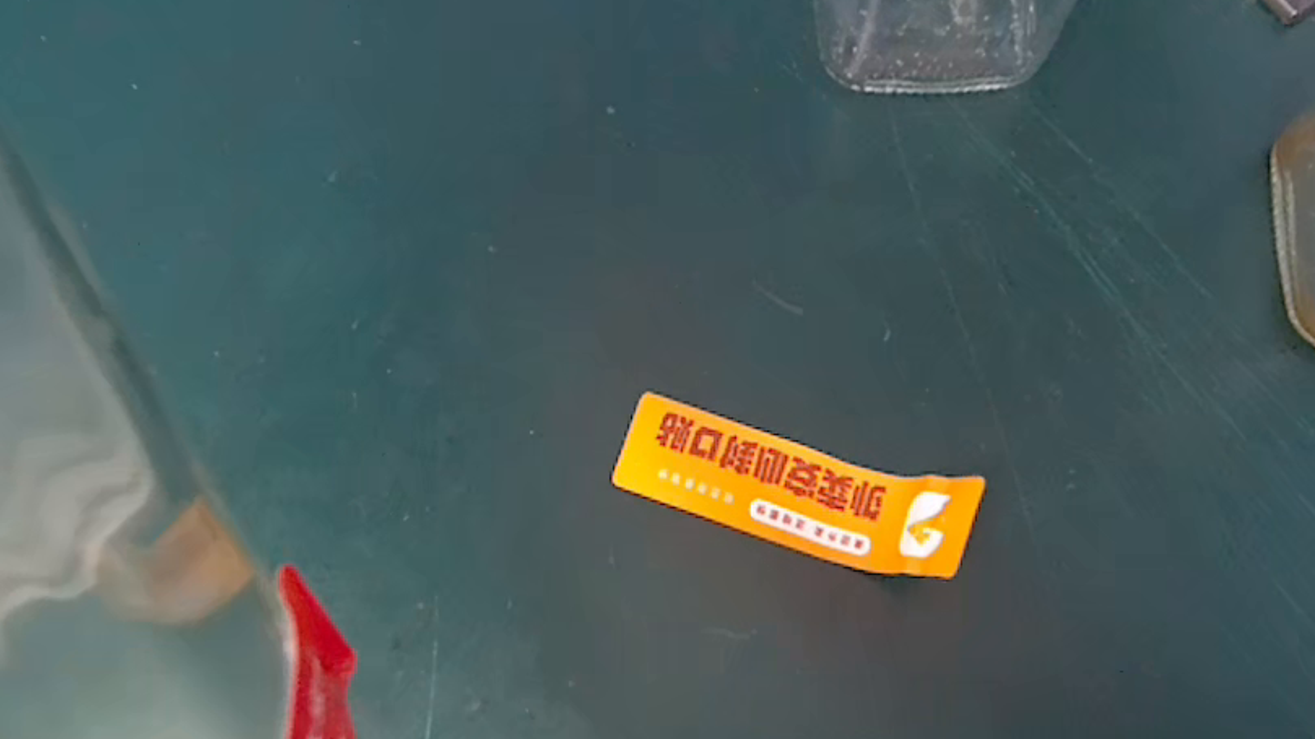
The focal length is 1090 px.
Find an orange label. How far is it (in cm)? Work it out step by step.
Position in the image: (750, 481)
Endpoints: (624, 447), (968, 536)
Size in the image = sqrt((968 - 624)^2 + (536 - 447)^2) = 355 px
Real size ≈ 7.5 cm
Distance from the camera = focal length * real size / size in the image = 1090 * 7.5 / 355 = 23.0 cm
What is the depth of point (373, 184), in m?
0.26
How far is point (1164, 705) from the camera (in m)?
0.23
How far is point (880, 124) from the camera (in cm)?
26.5
